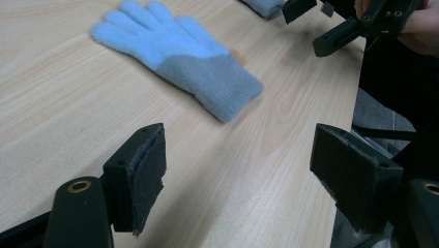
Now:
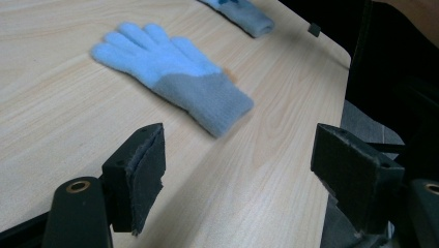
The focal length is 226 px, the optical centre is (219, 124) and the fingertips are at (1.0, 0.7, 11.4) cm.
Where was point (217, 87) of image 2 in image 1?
[225, 69]
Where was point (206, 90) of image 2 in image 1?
[213, 73]
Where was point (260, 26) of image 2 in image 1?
[270, 4]
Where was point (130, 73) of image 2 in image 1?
[133, 55]
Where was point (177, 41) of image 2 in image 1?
[182, 21]
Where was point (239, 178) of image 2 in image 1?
[248, 165]
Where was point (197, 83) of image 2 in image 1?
[203, 65]
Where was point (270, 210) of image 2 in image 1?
[281, 199]
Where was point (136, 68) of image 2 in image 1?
[138, 49]
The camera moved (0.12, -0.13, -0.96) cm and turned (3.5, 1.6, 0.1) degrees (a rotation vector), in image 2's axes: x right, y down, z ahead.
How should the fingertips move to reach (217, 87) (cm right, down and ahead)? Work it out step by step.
In image 1: (225, 69)
Lens distortion: small
Corrected for the turn = (225, 69) rotated by (-3.5, -1.6, -0.1) degrees = (219, 83)
Shift in y = 83 - 87 = -4 px, too small to triangulate
Estimated depth ≈ 19.2 cm
Right of the camera = (x - centre x) · depth / focal length = (217 - 219) · 19.2 / 226 = -0.2 cm
Down from the camera = (y - centre y) · depth / focal length = (87 - 124) · 19.2 / 226 = -3.1 cm
Offset = (right, down, depth) - fingertips = (-0.2, -3.1, 19.2) - (1.0, 0.7, 11.4) = (-1.2, -3.8, 7.8) cm
Between the fingers? no
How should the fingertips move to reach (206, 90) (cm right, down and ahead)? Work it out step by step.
In image 1: (213, 73)
Lens distortion: small
Corrected for the turn = (213, 73) rotated by (-3.5, -1.6, -0.1) degrees = (207, 87)
Shift in y = 87 - 90 = -3 px, too small to triangulate
Estimated depth ≈ 18.2 cm
Right of the camera = (x - centre x) · depth / focal length = (206 - 219) · 18.2 / 226 = -1.0 cm
Down from the camera = (y - centre y) · depth / focal length = (90 - 124) · 18.2 / 226 = -2.7 cm
Offset = (right, down, depth) - fingertips = (-1.0, -2.7, 18.2) - (1.0, 0.7, 11.4) = (-2.0, -3.4, 6.8) cm
Between the fingers? no
